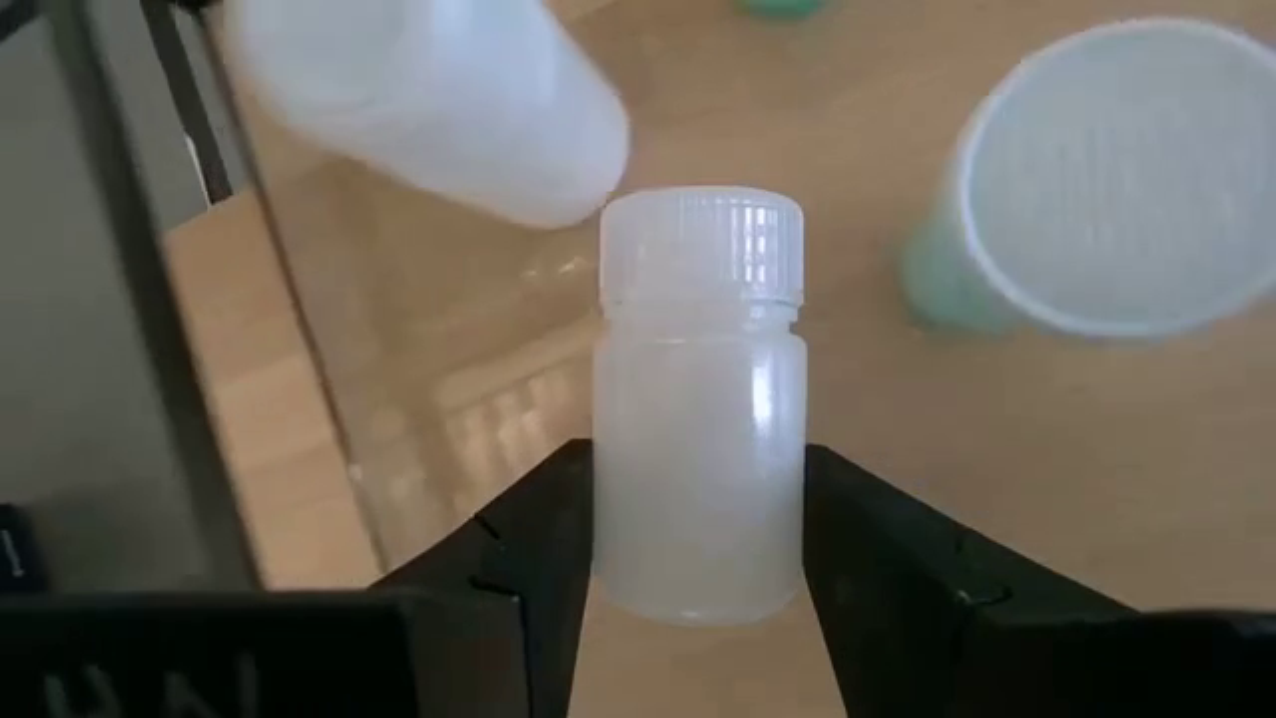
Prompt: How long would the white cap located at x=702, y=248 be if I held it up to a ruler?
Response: approximately 29 mm

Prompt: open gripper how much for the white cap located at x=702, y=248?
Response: approximately 15 mm

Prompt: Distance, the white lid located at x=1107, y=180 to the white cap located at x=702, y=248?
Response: approximately 46 mm

